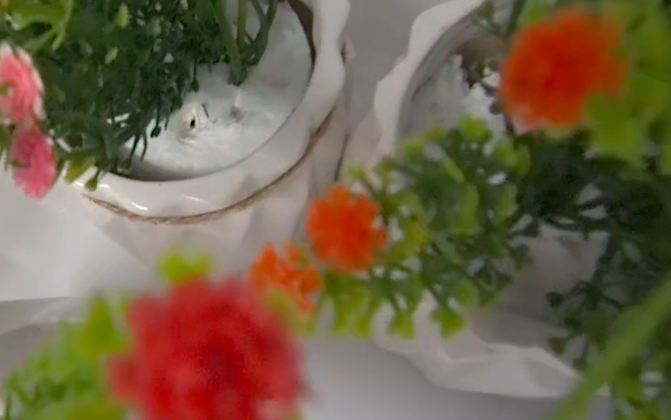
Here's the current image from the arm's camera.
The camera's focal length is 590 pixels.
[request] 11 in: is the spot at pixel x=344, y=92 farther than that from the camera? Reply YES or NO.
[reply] NO
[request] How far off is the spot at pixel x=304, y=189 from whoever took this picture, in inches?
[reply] 6.4 in
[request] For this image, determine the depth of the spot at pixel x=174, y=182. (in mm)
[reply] 137 mm
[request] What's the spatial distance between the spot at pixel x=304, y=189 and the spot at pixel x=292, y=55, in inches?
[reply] 1.3 in
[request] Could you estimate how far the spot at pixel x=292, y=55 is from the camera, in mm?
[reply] 151 mm
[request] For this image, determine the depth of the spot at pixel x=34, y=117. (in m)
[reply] 0.074 m
